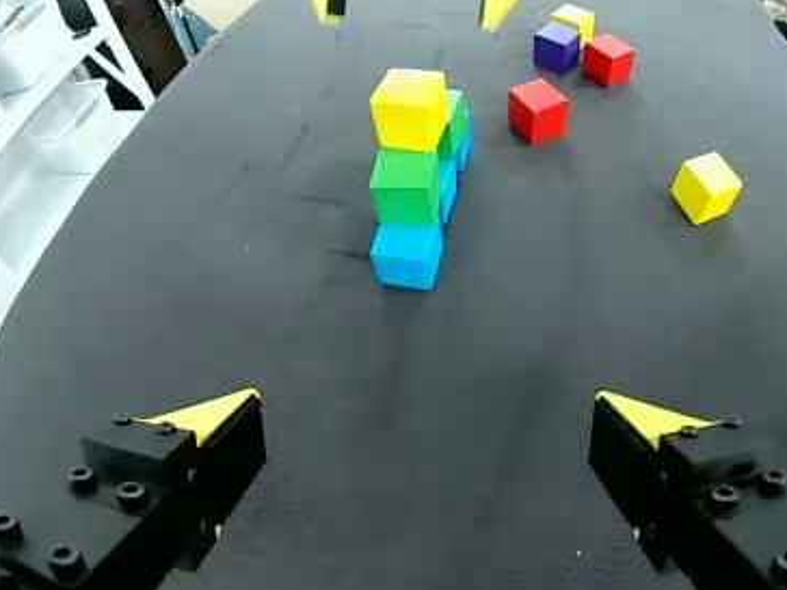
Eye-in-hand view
**Question:** If you stood in front of the camera looking at it, would the yellow cube at pixel (703, 189) be on your right?
Options: yes | no
**Answer:** no

**Question:** After a horizontal mirror of the image, is the green cube at pixel (407, 178) found to the right or left of the purple cube at pixel (556, 39)?
Options: left | right
**Answer:** right

**Question:** If the green cube at pixel (407, 178) slid into the purple cube at pixel (556, 39), which way would the purple cube at pixel (556, 39) get knocked from the camera's view, left or right?
Options: right | left
**Answer:** right

**Question:** If a robot mixed up left and right and fetched what it thought was the left one of the red cube at pixel (537, 104) and the yellow cube at pixel (703, 189) in this image, which would it bring, the yellow cube at pixel (703, 189) or the red cube at pixel (537, 104)?
Options: the red cube | the yellow cube
**Answer:** the yellow cube

